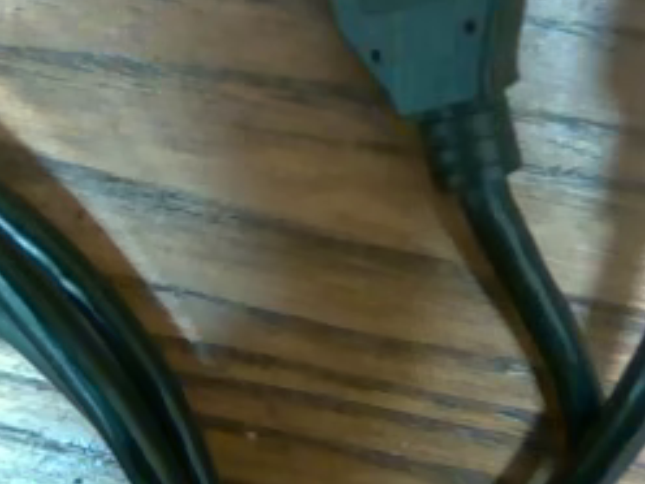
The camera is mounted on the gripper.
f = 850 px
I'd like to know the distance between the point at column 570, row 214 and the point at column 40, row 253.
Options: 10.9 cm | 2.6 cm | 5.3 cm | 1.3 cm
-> 5.3 cm
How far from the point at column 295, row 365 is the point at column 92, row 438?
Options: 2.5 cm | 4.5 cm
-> 2.5 cm
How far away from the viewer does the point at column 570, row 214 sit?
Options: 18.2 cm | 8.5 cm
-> 8.5 cm
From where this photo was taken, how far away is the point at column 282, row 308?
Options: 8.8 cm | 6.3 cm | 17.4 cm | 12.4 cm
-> 8.8 cm
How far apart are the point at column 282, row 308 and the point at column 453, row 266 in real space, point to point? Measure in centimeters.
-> 1.8 cm
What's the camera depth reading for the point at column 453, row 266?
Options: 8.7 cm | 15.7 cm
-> 8.7 cm
